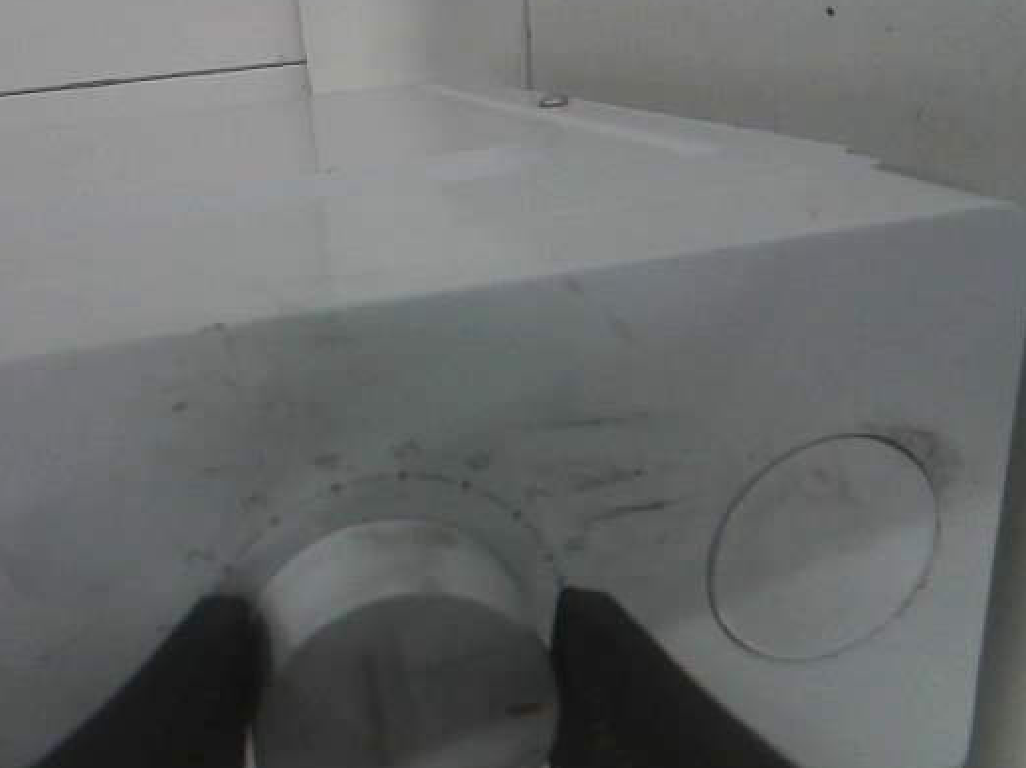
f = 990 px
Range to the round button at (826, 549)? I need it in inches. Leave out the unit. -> 5.5
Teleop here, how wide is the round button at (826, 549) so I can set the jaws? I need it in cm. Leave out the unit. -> 3.6
